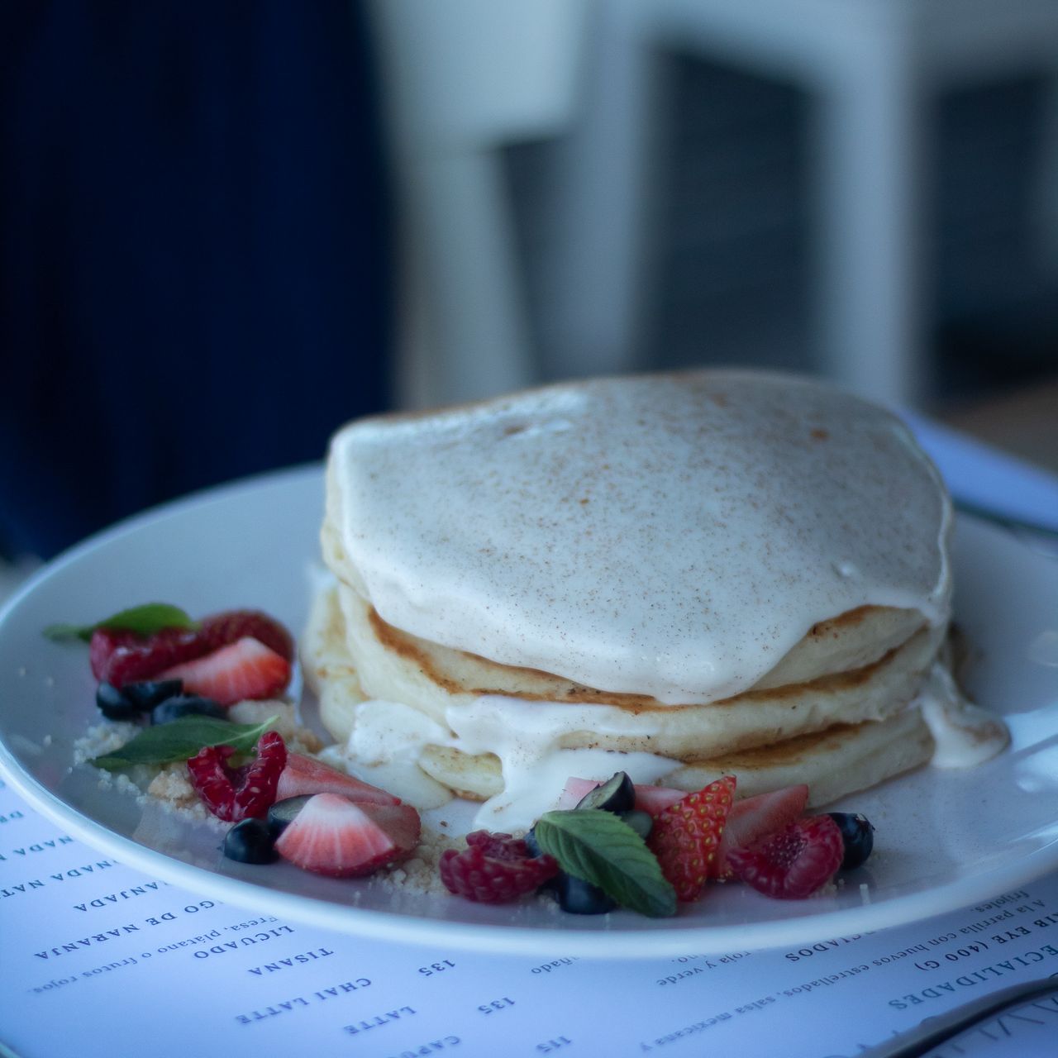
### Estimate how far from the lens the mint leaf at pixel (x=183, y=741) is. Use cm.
35.9 centimetres

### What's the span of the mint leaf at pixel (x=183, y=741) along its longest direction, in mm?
35 millimetres

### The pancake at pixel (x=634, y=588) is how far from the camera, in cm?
35.8 centimetres

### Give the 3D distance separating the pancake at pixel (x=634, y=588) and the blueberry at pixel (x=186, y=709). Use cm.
9.3 centimetres

